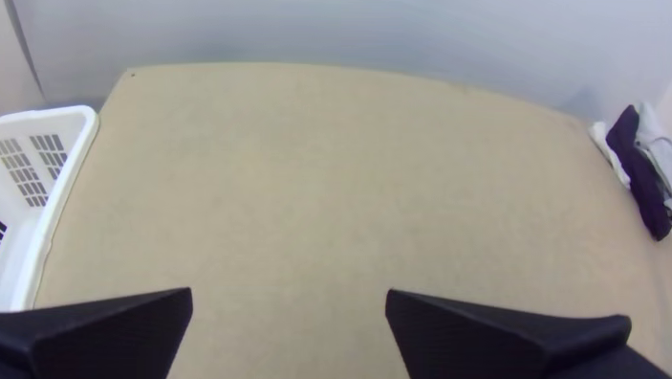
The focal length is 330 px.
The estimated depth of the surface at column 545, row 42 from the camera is 60.7 centimetres.
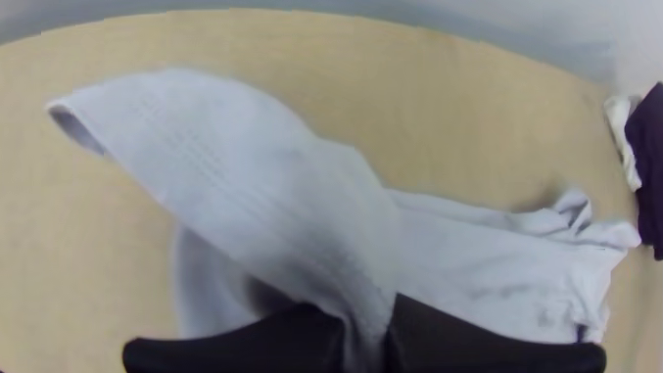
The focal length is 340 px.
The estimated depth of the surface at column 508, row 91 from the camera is 35.4 centimetres.
